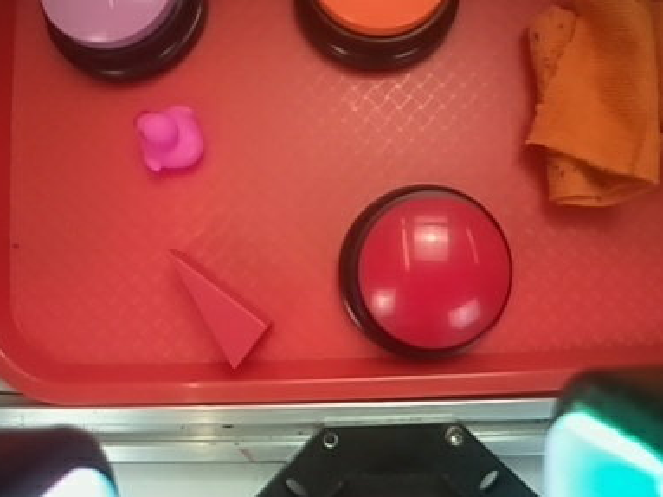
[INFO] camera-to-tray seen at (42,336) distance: 0.293 m.
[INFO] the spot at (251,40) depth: 0.303 m.
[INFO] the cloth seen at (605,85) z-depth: 0.273 m.
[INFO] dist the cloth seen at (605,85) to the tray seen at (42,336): 0.310 m.
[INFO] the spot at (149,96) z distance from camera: 0.301 m.
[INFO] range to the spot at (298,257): 0.296 m.
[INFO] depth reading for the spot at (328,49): 0.295 m.
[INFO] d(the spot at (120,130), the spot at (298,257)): 0.115 m.
